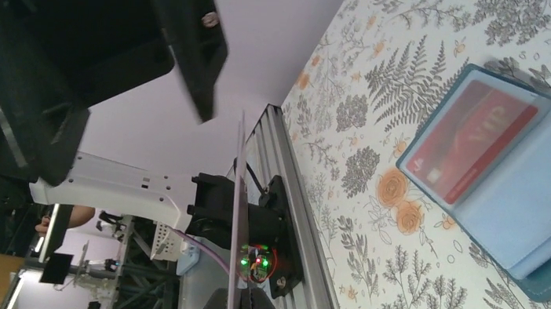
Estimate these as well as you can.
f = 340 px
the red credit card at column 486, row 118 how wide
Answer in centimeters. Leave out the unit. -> 5.5
